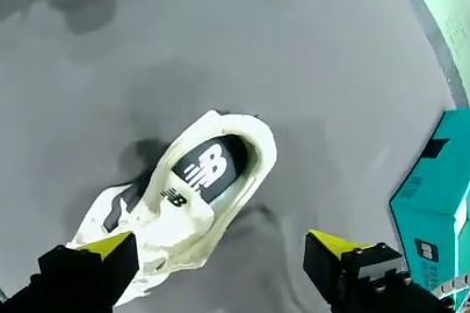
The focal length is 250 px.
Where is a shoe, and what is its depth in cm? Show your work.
Pixel: (182, 187)
Opposite edges: (154, 168), (215, 248)
Span in the image = sqrt((215 - 154)^2 + (248 - 168)^2) = 101 px
Real span ≈ 8.3 cm
Depth = focal length * real span / span in the image = 250 * 8.3 / 101 = 20.5 cm
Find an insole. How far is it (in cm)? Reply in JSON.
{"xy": [204, 166], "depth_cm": 24.9}
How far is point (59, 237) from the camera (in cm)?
25.4
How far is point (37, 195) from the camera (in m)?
0.25
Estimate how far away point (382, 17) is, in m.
0.35
